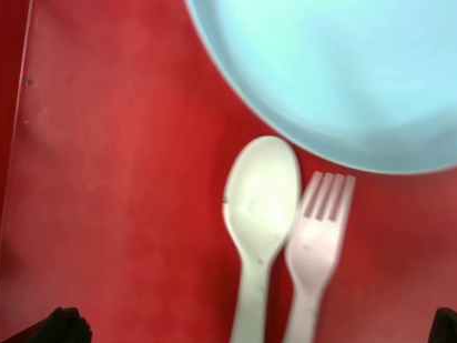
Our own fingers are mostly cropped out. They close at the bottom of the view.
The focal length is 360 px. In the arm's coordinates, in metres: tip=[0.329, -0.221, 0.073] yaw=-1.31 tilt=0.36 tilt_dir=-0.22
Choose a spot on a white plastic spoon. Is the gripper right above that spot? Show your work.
White plastic spoon: at (260, 205)
Where the gripper would land: (230, 250)
Error right in the image ≈ 0.012 m
Error up in the image ≈ 0.022 m
Image right, in the arm's axes = (cos(yaw), sin(yaw)) = (cos(-1.31), sin(-1.31)) = (0.258, -0.966)
Image up, in the arm's axes = (-sin(yaw), cos(yaw)) = (0.966, 0.258)
Move = error right × image right + error up × image up = 0.012 × (0.258, -0.966) + 0.022 × (0.966, 0.258) = (0.024, -0.006) m
Target = tip + move = (0.329, -0.221) + (0.024, -0.006) = (0.353, -0.227) m
Distance to move = √(0.024² + (-0.006)²) = 0.025 m
Lined up (within 0.02 m)? 0.025 ≥ 0.02, so no
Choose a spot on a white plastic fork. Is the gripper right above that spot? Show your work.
White plastic fork: at (321, 222)
Where the gripper would land: (230, 250)
Error right in the image ≈ 0.041 m
Error up in the image ≈ 0.013 m
Image right, in the arm's axes = (cos(yaw), sin(yaw)) = (cos(-1.31), sin(-1.31)) = (0.258, -0.966)
Image up, in the arm's axes = (-sin(yaw), cos(yaw)) = (0.966, 0.258)
Move = error right × image right + error up × image up = 0.041 × (0.258, -0.966) + 0.013 × (0.966, 0.258) = (0.023, -0.036) m
Target = tip + move = (0.329, -0.221) + (0.023, -0.036) = (0.352, -0.257) m
Distance to move = √(0.023² + (-0.036)²) = 0.043 m
Lined up (within 0.02 m)? 0.043 ≥ 0.02, so no
